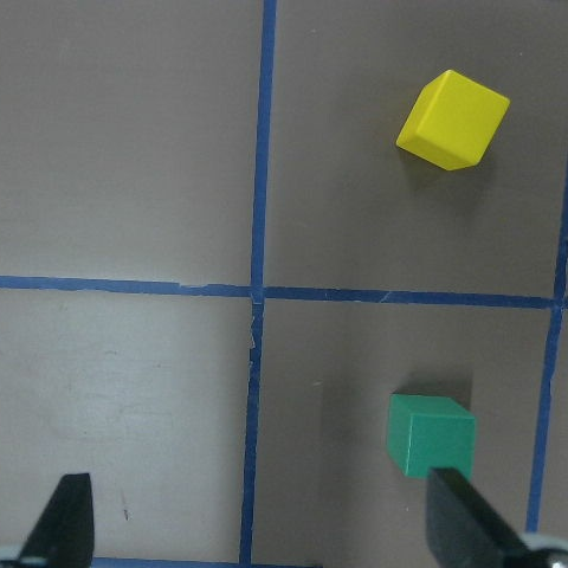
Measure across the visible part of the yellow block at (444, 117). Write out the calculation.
True size: about 6.2 cm
Opposite edges: (415, 103), (490, 140)
Apparent size = sqrt((490 - 415)^2 + (140 - 103)^2) = 84 px
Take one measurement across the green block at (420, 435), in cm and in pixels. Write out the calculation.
True size: about 6.2 cm
Opposite edges: (388, 434), (473, 439)
Apparent size = sqrt((473 - 388)^2 + (439 - 434)^2) = 85 px
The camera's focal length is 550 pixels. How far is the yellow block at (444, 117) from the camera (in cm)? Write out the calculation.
Depth = focal length * true size / apparent size = 550 * 6.2 / 84 = 40.6 cm
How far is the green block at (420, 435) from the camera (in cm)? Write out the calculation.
Depth = focal length * true size / apparent size = 550 * 6.2 / 85 = 40.1 cm
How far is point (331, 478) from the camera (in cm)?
46.0
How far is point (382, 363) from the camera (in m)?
0.448
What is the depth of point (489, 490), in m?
0.459
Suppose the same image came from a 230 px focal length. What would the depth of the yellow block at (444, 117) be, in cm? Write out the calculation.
Depth = focal length * true size / apparent size = 230 * 6.2 / 84 = 17.0 cm
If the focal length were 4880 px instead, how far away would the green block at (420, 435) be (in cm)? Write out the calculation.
Depth = focal length * true size / apparent size = 4880 * 6.2 / 85 = 356.0 cm
